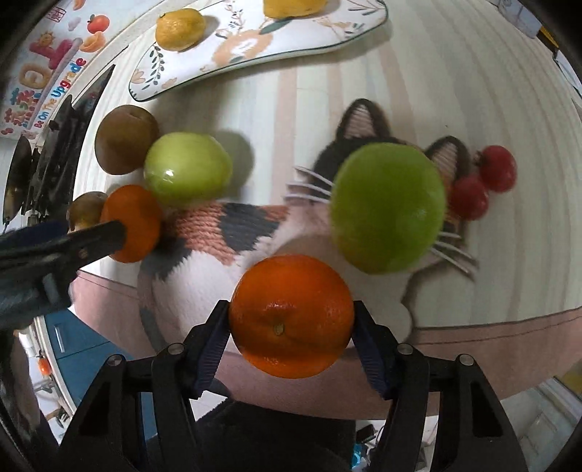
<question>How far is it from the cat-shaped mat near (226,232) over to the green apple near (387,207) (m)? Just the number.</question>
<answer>0.109</answer>
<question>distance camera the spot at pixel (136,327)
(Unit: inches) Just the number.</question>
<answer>7.2</answer>
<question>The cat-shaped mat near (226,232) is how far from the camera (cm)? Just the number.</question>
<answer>15.1</answer>
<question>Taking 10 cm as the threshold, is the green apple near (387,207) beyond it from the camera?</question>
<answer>No.</answer>
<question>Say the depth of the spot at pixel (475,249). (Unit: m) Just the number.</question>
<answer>0.107</answer>
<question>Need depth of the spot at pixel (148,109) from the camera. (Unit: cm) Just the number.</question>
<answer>18.0</answer>
